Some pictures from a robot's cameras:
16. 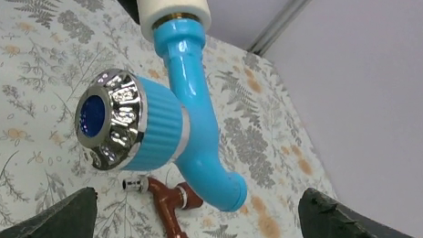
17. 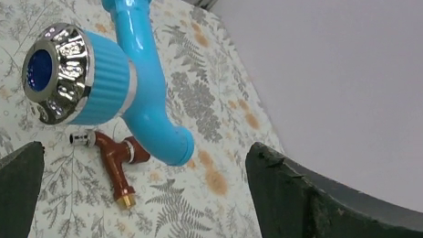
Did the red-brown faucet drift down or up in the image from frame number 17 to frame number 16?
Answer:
down
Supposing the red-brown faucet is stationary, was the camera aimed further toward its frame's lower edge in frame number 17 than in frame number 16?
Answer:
yes
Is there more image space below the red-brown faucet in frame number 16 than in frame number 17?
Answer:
no
